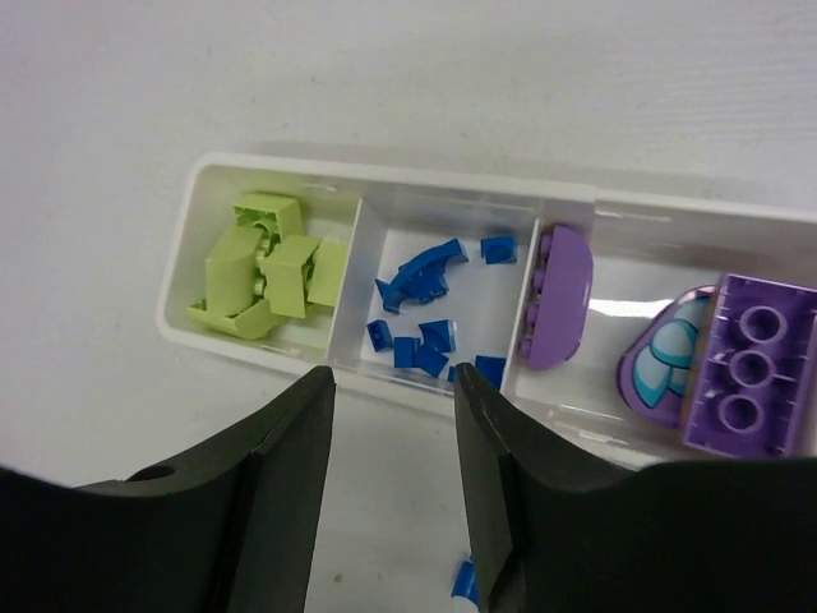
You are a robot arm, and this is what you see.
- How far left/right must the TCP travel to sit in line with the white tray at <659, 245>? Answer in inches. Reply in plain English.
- The TCP must translate sideways to align with the white tray at <659, 245>, by 4.6 in right.
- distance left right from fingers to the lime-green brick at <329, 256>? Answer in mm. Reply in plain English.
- The sideways correction needed to align the end effector with the lime-green brick at <329, 256> is 35 mm left.
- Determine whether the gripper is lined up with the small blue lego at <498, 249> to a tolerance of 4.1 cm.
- No.
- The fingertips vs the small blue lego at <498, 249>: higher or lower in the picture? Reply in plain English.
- The fingertips are lower in the picture.
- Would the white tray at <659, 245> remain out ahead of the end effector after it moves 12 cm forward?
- No.
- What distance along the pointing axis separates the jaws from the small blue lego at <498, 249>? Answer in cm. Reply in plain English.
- Only counting the approach direction, the small blue lego at <498, 249> is forward of the fingertip plane by 10.1 cm.
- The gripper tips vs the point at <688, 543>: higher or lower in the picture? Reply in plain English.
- In the picture, the gripper tips appear higher than the point at <688, 543>.
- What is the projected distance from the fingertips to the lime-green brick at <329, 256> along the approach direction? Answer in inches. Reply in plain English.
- The axial distance from the jaws to the lime-green brick at <329, 256> is 4.1 in.
